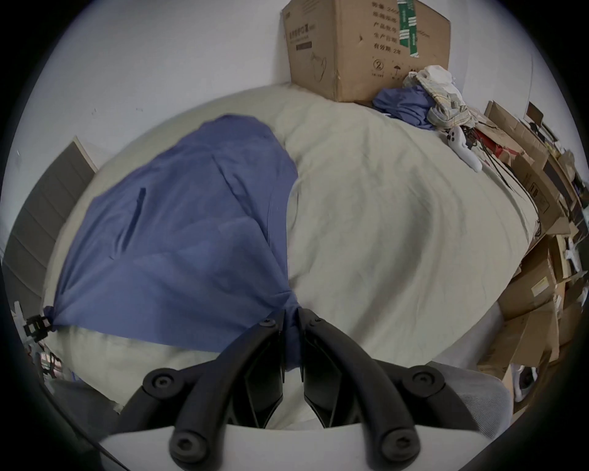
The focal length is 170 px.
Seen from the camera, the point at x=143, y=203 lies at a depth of 0.201m.
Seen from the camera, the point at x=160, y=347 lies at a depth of 0.112m.
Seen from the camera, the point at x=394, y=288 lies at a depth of 0.129m.
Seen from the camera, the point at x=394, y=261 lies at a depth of 0.143m.
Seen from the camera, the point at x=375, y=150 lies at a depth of 0.244m.
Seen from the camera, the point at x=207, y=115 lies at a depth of 0.478m.
